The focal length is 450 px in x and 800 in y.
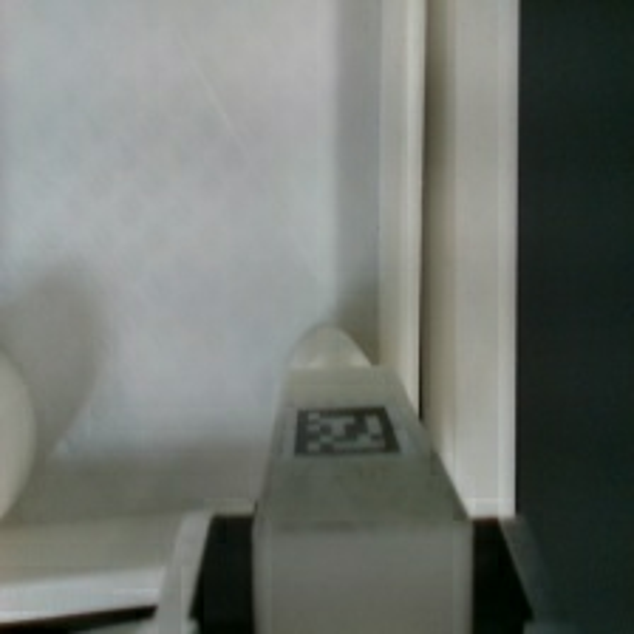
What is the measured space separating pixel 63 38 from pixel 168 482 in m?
0.090

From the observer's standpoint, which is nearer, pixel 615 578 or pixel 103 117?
pixel 103 117

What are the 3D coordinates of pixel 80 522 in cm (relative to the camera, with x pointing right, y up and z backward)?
(-8.3, -4.1, -15.6)

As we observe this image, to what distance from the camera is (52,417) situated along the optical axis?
0.152 metres

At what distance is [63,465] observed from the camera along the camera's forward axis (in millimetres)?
154

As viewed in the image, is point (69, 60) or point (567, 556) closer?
point (69, 60)

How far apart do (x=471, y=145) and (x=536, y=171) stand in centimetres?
4.6

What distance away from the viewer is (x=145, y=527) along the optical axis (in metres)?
0.154

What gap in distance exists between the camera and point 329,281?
162 mm

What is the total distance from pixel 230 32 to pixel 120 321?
0.067 meters

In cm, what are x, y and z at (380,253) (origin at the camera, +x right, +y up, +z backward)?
(2.2, 1.2, -16.3)

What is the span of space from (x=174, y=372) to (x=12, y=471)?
0.053 m

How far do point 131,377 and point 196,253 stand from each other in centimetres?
3.3

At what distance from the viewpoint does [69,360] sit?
0.497 ft

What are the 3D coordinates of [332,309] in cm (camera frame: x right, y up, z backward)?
(0.4, 0.0, -16.3)

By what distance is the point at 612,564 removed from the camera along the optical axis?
188 millimetres

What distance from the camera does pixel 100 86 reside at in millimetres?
147

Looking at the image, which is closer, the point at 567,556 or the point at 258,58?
the point at 258,58

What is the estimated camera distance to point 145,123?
150mm

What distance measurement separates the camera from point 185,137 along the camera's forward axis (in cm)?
15.1

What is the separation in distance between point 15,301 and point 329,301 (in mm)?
105
